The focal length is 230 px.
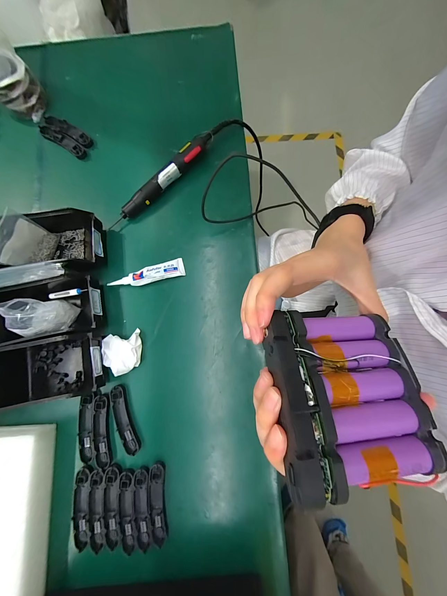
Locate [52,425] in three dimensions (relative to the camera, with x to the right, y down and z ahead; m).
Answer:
(-0.319, 0.237, 0.427)

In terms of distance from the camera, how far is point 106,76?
563 millimetres

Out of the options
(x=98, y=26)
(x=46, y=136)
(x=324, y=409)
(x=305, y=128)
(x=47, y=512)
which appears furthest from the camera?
(x=305, y=128)

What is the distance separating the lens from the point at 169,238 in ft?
1.605

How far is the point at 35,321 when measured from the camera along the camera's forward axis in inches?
14.79

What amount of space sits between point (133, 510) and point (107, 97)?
90.3 centimetres

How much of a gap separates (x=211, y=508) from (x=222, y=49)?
997 mm

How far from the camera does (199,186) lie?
20.31 inches

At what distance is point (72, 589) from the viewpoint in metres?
0.378

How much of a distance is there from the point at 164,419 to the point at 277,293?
0.383 m

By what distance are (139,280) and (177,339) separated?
14.1 cm

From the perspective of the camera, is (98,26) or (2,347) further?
(98,26)

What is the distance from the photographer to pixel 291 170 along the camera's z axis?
1.565 m

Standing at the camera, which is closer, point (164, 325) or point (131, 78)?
point (164, 325)

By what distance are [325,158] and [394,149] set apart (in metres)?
1.502

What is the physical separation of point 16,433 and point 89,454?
0.132 metres

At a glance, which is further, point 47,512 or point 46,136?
point 46,136

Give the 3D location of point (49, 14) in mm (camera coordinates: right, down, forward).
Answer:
(-515, -839, 678)

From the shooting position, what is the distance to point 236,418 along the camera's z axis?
422 mm

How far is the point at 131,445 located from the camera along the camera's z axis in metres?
0.418

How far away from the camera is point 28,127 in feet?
1.792

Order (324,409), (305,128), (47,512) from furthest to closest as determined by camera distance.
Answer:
1. (305,128)
2. (47,512)
3. (324,409)

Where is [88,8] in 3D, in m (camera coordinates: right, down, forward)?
(-0.395, -0.848, 0.671)
